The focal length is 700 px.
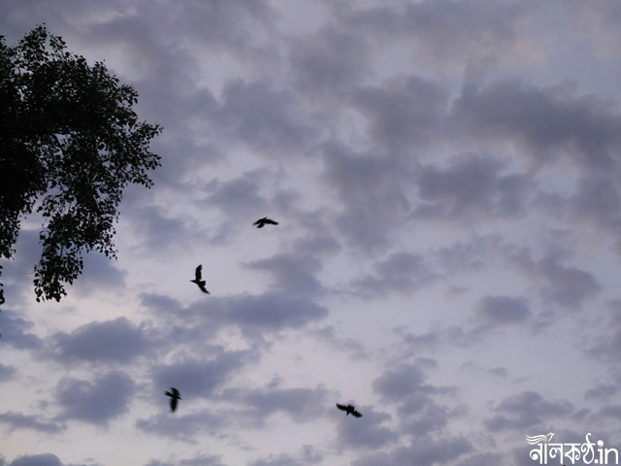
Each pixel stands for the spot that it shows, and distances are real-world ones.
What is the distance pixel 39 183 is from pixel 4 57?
503cm

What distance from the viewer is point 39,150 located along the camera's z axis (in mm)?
28188

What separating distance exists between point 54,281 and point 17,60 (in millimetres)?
8840

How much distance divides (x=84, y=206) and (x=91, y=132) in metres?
3.08

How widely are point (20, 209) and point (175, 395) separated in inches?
407

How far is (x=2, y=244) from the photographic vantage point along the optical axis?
1054 inches

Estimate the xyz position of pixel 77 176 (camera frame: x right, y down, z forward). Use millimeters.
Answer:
(-9746, -2371, 29234)

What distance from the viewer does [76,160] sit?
28.9m

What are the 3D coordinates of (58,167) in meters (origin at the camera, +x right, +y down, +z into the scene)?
(-10.41, -2.71, 28.95)

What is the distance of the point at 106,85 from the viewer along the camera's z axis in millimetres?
29156

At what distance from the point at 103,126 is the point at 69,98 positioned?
1.78m

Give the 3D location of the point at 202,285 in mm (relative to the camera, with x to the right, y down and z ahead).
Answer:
(-3625, 1772, 23453)

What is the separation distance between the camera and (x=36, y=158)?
27.9 m

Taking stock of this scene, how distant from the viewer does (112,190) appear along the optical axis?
2997 cm

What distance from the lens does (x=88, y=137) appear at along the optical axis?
29.0 m

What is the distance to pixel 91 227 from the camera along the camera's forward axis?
2923 cm

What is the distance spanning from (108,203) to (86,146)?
2.58 m

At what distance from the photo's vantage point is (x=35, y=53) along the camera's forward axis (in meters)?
28.0
